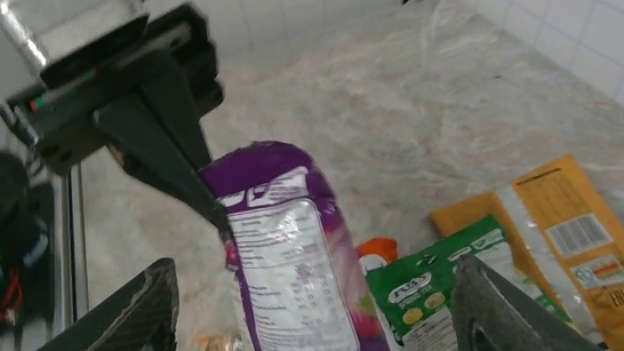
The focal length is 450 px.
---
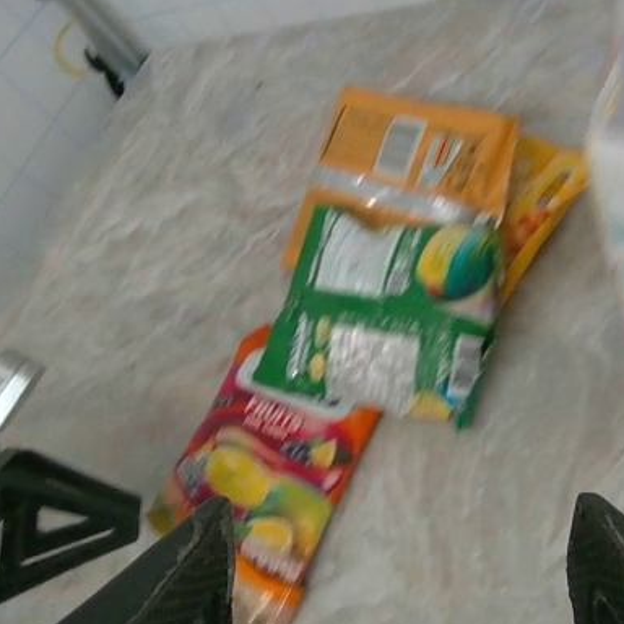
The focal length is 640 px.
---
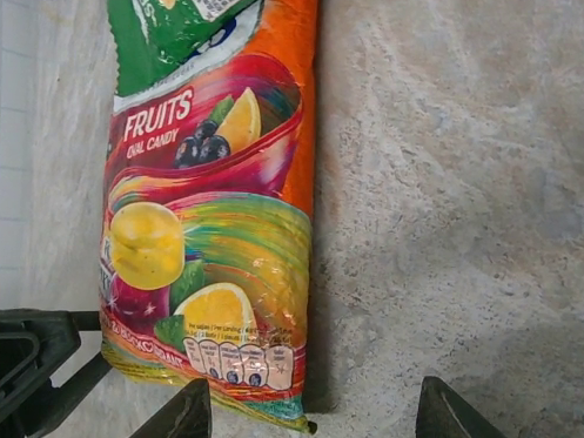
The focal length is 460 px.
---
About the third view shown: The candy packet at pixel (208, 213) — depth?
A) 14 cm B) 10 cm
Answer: A
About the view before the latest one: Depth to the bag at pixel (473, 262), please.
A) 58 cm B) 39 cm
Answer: B
